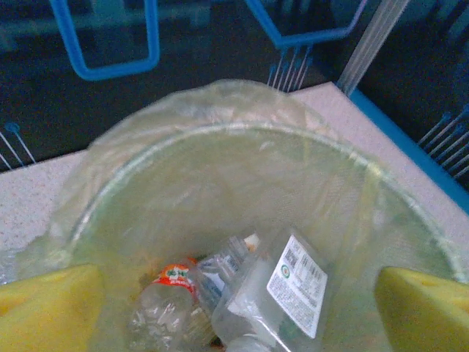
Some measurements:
Measured at the fingertips, my distance to the white-label bottle at (289, 290) is 0.187 m.
In the tool frame, the red-label bottle at (170, 293)'s up/down displacement from the approach line is 0.159 m down.
The red-label bottle at (170, 293) is positioned to the gripper's left.
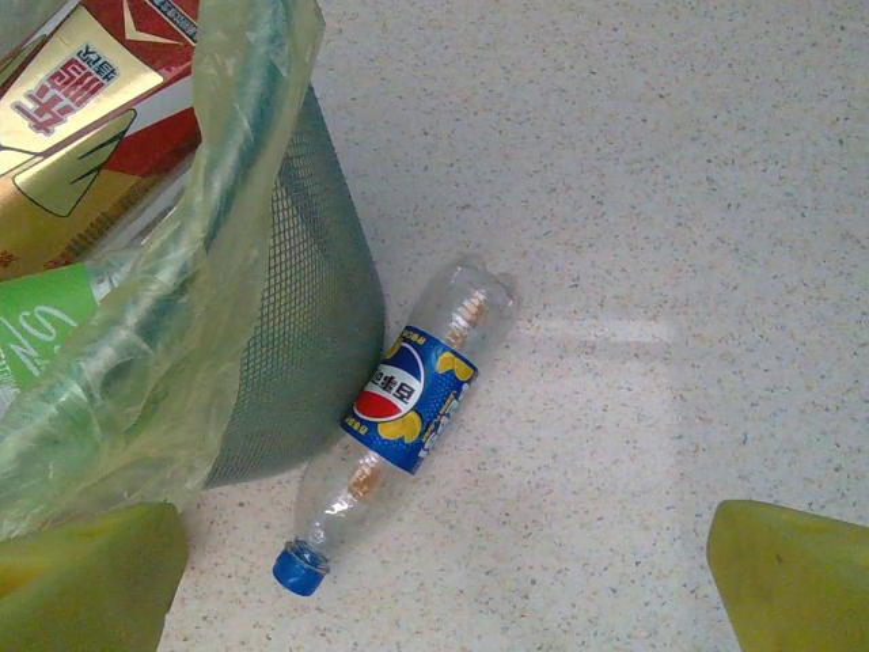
Measured at the fingertips, my distance to the liner at (232, 204) is 0.078 m.
